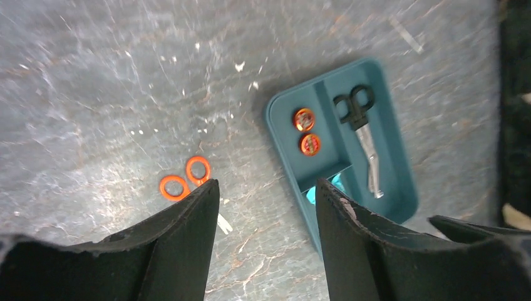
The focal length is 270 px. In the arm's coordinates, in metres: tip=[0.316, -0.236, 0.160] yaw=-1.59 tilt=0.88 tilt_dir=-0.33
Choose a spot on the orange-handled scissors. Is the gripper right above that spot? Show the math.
Orange-handled scissors: pixel (198, 159)
Spot straight below the gripper: (220, 161)
Gap right in the picture: about -0.023 m
Gap up in the picture: about 0.004 m
Picture right, in the arm's axes = (cos(yaw), sin(yaw)) = (cos(-1.59), sin(-1.59)) = (-0.019, -1.000)
Picture up, in the arm's axes = (-sin(yaw), cos(yaw)) = (1.000, -0.019)
Move = gap right * picture right + gap up * picture up = -0.023 * (-0.019, -1.000) + 0.004 * (1.000, -0.019) = (0.004, 0.023) m
New position = tip + move = (0.316, -0.236) + (0.004, 0.023) = (0.320, -0.213) m
Length of the move = sqrt(0.004^2 + 0.023^2) = 0.023 m
Lined up (within 0.02 m)? 0.023 >= 0.02, so no
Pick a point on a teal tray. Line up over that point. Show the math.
Teal tray: pixel (340, 159)
Spot straight below the gripper: (220, 161)
Gap right in the picture: about 0.145 m
Gap up in the picture: about -0.003 m
Picture right, in the arm's axes = (cos(yaw), sin(yaw)) = (cos(-1.59), sin(-1.59)) = (-0.019, -1.000)
Picture up, in the arm's axes = (-sin(yaw), cos(yaw)) = (1.000, -0.019)
Move = gap right * picture right + gap up * picture up = 0.145 * (-0.019, -1.000) + (-0.003) * (1.000, -0.019) = (-0.006, -0.145) m
New position = tip + move = (0.316, -0.236) + (-0.006, -0.145) = (0.310, -0.381) m
Length of the move = sqrt((-0.006)^2 + (-0.145)^2) = 0.145 m
Lined up to begin with (within 0.02 m)? 0.145 >= 0.02, so no
